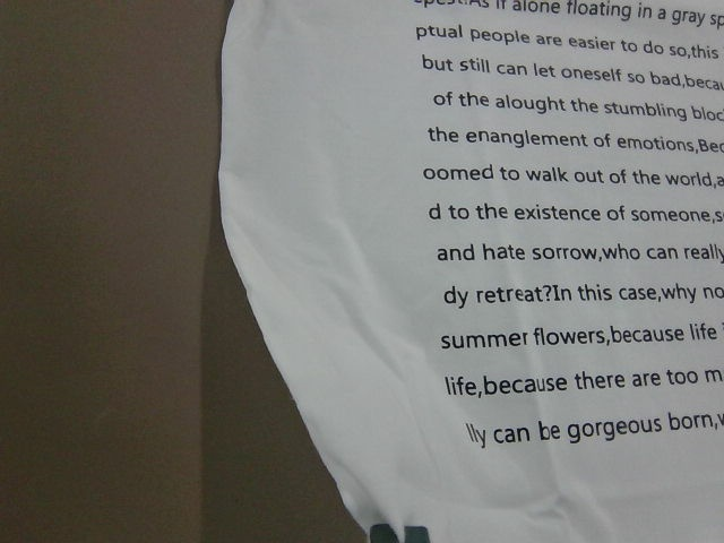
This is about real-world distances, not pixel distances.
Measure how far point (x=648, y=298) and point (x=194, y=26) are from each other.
It comes to 282 mm.
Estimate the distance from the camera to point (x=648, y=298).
280 mm, roughly.
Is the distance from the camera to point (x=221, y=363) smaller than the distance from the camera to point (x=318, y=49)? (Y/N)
Y
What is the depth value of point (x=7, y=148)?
Close to 248 mm.
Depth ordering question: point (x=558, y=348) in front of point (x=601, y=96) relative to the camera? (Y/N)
Y
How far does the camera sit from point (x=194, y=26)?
It's 280 mm away.
